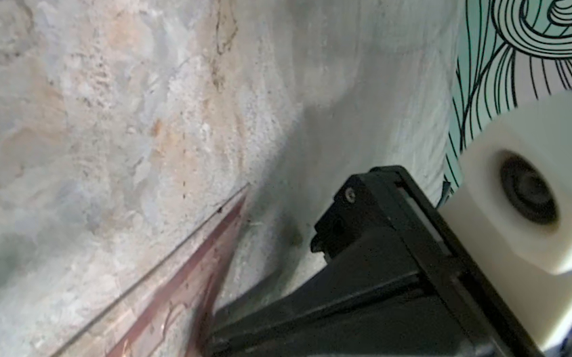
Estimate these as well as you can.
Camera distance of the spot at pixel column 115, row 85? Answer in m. Somewhere near 0.11 m.
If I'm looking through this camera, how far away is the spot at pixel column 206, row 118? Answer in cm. That's 15 cm.
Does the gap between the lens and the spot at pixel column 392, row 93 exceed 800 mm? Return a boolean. False
